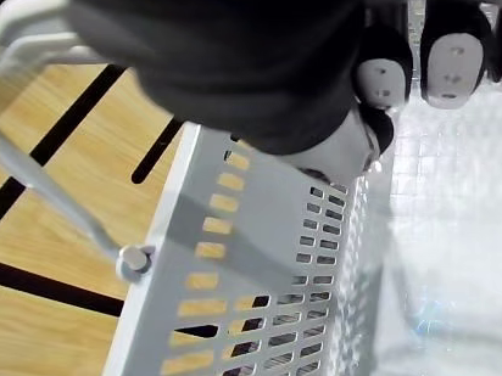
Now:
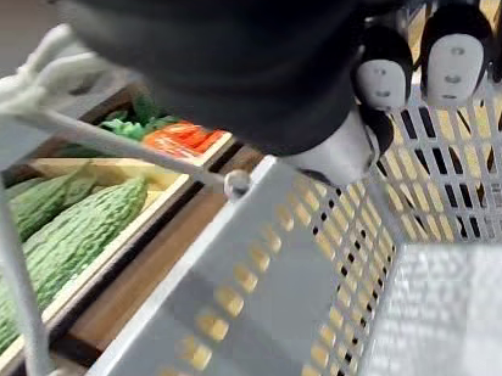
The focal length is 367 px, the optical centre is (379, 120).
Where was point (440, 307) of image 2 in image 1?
hidden
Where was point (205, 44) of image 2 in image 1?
on the gripper
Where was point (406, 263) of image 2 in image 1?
hidden
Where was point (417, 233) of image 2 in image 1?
hidden
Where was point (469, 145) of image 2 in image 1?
out of view
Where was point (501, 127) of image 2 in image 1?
out of view
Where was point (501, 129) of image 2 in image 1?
out of view
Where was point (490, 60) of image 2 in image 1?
on the gripper
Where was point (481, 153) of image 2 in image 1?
out of view
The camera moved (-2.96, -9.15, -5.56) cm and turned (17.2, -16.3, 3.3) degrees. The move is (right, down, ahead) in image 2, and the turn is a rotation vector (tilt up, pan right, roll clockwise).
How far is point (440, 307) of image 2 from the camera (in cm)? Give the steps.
Same point in image 1: hidden, so can't triangulate
Depth ≈ 33.2 cm
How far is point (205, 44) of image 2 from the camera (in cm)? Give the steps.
Same point in image 1: it moves with the camera, so can't triangulate
Depth ≈ 5.2 cm
